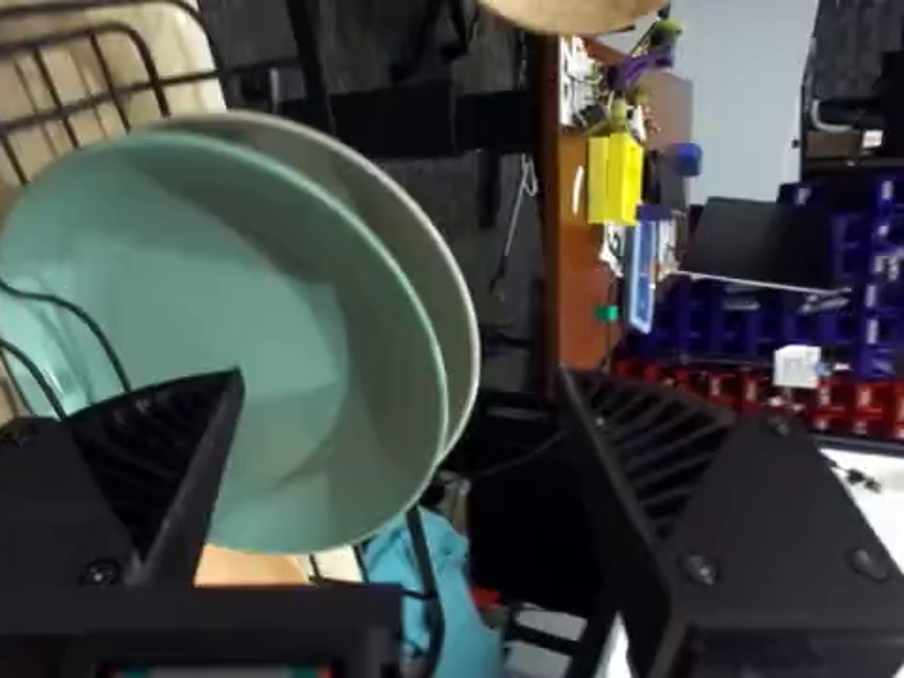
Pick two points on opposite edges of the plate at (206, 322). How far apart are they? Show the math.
Actual span ~ 17.0 cm
Edge pixels: (102, 144), (392, 517)
Span in pixels = sqrt((392 - 102)**2 + (517 - 144)**2) = 472 px
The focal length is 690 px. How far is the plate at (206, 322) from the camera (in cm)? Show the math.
Depth = focal length * actual span / span in pixels = 690 * 17.0 / 472 = 24.9 cm
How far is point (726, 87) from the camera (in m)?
3.050
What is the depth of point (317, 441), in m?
0.291
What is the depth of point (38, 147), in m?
0.283
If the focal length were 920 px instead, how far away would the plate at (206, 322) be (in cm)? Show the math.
Depth = focal length * actual span / span in pixels = 920 * 17.0 / 472 = 33.1 cm
